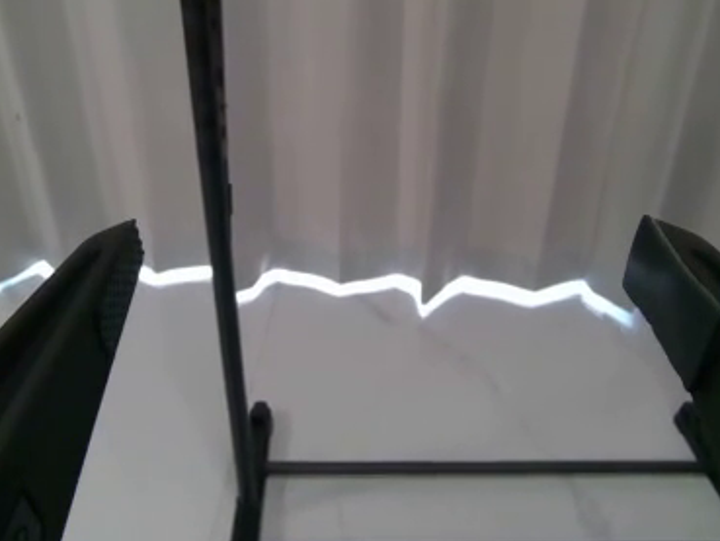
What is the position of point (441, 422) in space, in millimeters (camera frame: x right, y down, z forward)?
(137, 257, 1080)

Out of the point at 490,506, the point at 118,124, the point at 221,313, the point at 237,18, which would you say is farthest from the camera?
the point at 118,124

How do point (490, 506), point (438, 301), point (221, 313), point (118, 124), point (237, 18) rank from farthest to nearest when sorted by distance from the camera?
1. point (438, 301)
2. point (118, 124)
3. point (237, 18)
4. point (490, 506)
5. point (221, 313)

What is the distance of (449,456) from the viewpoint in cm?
102.2

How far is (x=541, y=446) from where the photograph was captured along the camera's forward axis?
3.442 feet

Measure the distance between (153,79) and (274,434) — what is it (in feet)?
2.179

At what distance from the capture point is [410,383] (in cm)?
115.4

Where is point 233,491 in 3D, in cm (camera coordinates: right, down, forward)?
(-19.1, 33.2, 95.2)

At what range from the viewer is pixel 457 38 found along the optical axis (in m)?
1.101

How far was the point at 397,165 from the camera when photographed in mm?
1237

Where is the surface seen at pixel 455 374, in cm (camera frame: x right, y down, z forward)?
(17.4, 19.0, 117.8)

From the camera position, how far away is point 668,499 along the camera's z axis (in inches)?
38.06

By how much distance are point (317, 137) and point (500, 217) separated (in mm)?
406

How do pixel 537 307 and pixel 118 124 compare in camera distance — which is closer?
pixel 118 124

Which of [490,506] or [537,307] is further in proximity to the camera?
[537,307]

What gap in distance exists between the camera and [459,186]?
1252 millimetres

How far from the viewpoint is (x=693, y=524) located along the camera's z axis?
0.931 m

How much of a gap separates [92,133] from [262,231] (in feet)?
1.245

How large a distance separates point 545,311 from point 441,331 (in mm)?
235

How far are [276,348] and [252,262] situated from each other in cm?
20.6

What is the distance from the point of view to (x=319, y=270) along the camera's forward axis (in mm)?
1354

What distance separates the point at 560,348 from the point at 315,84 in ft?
2.245
